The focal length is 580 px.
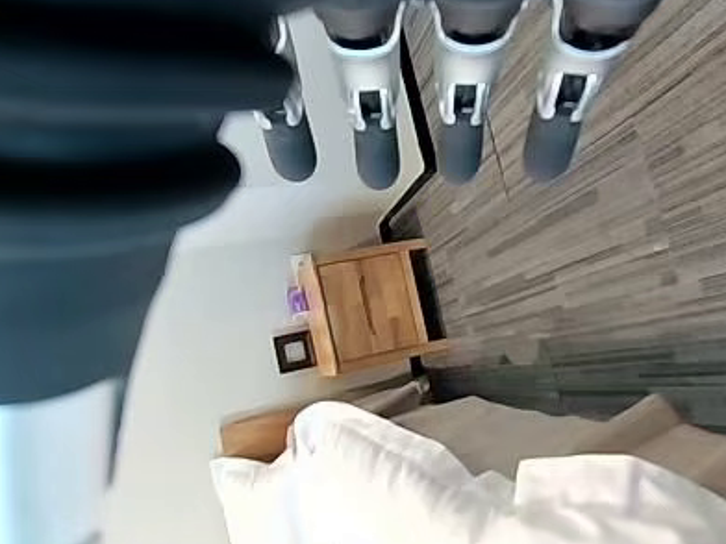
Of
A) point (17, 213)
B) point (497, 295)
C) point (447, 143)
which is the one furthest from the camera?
point (497, 295)

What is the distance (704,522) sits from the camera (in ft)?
1.236

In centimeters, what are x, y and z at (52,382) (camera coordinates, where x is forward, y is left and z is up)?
(8.9, 4.7, -1.7)

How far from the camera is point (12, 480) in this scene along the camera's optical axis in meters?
0.094

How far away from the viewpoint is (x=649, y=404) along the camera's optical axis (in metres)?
0.627

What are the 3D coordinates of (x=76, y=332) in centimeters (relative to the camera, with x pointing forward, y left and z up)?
(8.6, 4.2, -0.9)

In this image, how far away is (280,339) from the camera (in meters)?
1.905

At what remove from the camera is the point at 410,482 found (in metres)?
0.648

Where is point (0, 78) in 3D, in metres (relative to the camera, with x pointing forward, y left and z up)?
(0.059, 0.036, 0.019)

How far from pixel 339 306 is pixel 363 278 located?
4.32 inches

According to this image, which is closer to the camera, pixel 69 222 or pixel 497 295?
pixel 69 222

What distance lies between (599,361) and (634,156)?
0.396 m

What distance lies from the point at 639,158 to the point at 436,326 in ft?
3.110

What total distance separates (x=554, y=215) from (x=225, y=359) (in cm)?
114.7

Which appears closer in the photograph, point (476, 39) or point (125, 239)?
point (125, 239)

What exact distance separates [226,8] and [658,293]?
1.025 meters

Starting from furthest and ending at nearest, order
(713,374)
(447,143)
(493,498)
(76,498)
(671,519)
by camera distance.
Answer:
1. (713,374)
2. (493,498)
3. (671,519)
4. (447,143)
5. (76,498)

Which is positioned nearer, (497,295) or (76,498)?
(76,498)

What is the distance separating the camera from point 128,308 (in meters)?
0.091

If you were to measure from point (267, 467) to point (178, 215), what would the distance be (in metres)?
1.743

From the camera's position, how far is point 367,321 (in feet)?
5.610

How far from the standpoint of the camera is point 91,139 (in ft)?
0.231

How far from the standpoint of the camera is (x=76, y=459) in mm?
102
